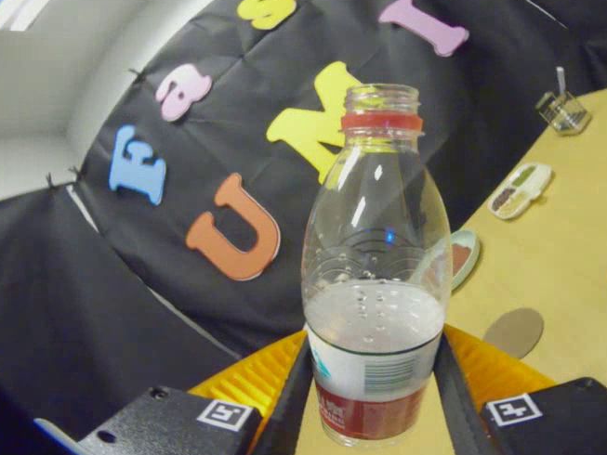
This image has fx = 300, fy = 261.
Measured point to point, point x=204, y=323 and the bottle near x=375, y=276 are 1102 millimetres apart.
The front-to-back separation from the bottle near x=375, y=276 back to point x=263, y=199 is 840 millimetres.
The nearer to the camera, of point x=347, y=47 and the divided tray near x=521, y=190, is the divided tray near x=521, y=190.
